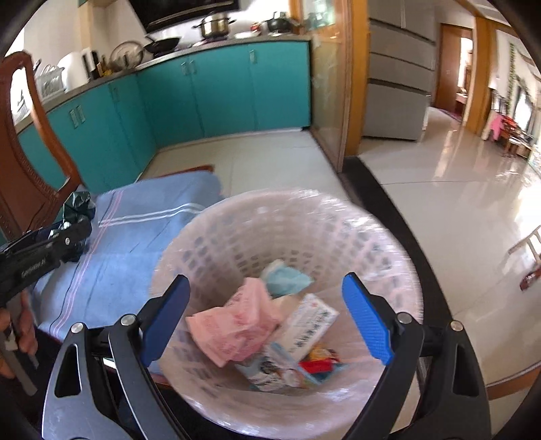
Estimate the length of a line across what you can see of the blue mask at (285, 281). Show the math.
Physical size ≈ 6.6 cm
Opposite edges: (268, 264), (297, 293)
Size in pixels = √((297 - 268)² + (293 - 264)²) = 41 px
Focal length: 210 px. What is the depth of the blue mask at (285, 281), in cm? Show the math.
Depth = focal length × physical size / size in pixels = 210 × 6.6 / 41 = 33.8 cm
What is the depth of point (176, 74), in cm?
111.3
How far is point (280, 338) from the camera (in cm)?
23.5
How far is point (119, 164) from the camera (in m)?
1.003
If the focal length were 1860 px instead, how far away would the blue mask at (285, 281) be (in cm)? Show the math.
Depth = focal length × physical size / size in pixels = 1860 × 6.6 / 41 = 299.4 cm
